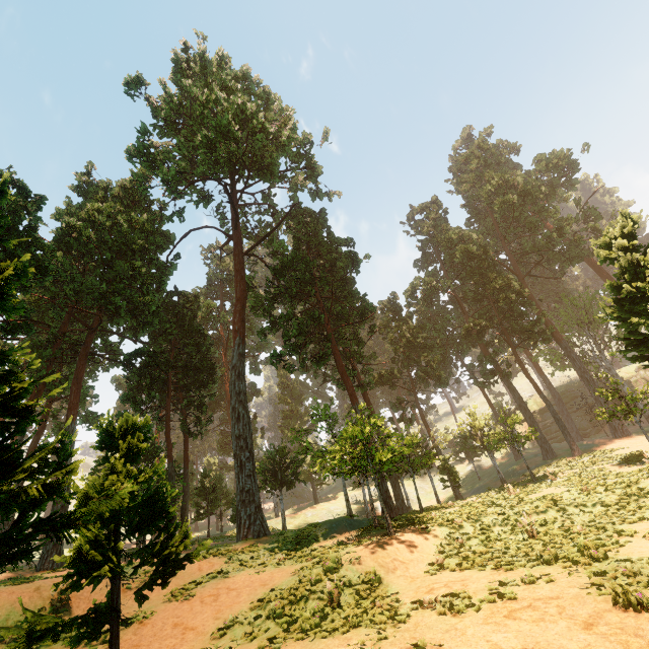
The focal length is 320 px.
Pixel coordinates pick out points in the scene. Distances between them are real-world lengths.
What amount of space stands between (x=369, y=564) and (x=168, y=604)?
7.83m

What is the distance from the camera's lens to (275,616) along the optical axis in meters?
9.88

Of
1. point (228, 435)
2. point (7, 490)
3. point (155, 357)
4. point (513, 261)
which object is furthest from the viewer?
point (228, 435)

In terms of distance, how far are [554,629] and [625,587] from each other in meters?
1.72

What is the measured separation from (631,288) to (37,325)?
44465mm

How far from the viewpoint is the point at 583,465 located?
2388 centimetres

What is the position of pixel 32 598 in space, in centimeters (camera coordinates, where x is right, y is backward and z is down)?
(-1096, -1220, 1032)

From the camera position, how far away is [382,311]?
43562 millimetres

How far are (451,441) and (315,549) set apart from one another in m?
48.1

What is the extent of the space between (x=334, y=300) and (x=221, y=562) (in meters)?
21.9

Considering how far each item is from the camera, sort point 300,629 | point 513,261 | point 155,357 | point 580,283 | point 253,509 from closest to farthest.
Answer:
point 300,629 < point 253,509 < point 155,357 < point 513,261 < point 580,283

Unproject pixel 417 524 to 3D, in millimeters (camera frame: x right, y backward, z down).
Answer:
(4356, -15234, 9402)

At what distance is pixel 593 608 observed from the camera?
650 centimetres

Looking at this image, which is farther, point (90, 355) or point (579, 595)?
point (90, 355)

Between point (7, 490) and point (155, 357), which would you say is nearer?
point (7, 490)

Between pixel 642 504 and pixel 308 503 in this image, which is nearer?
pixel 642 504

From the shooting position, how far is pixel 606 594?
22.5 feet

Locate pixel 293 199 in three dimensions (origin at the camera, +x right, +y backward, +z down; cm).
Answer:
(-374, -3919, -1512)

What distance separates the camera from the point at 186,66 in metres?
34.1

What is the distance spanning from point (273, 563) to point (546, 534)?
11.0 meters

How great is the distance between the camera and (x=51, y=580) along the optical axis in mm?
13641

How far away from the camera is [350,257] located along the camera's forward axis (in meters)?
28.5

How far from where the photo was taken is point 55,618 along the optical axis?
6484 mm
